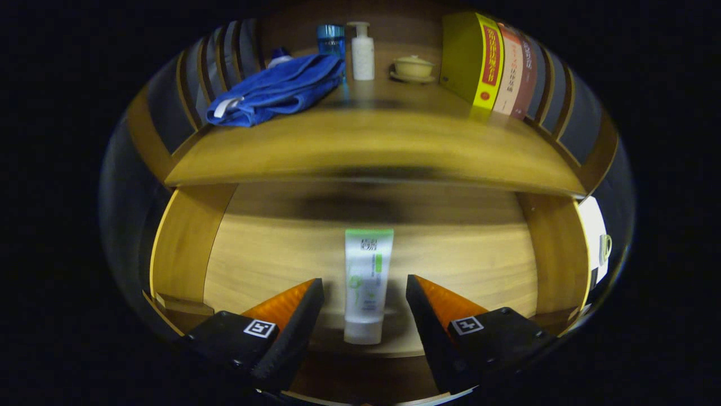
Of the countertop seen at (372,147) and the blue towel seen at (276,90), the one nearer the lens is the countertop.
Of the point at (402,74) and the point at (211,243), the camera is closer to the point at (211,243).
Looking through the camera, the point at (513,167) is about 11.0 centimetres away.
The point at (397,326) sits 15.7 centimetres from the camera.
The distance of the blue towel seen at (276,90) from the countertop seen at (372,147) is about 16.1 centimetres.
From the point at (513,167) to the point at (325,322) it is 24.9 centimetres.
